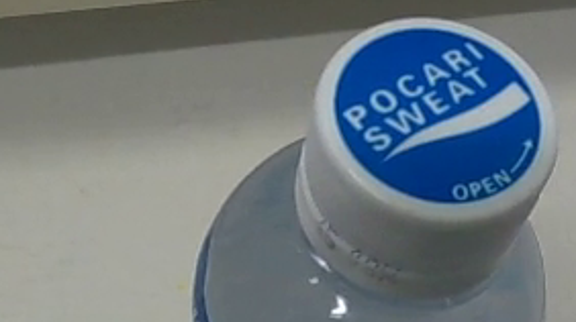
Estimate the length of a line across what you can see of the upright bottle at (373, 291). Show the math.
Actual size ≈ 5.7 cm
Edges: (195, 280), (544, 302)
Size in pixels = sqrt((544 - 195)^2 + (302 - 280)^2) = 350 px
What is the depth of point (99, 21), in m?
0.337
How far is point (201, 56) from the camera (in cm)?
33.9
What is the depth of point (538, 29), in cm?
37.9
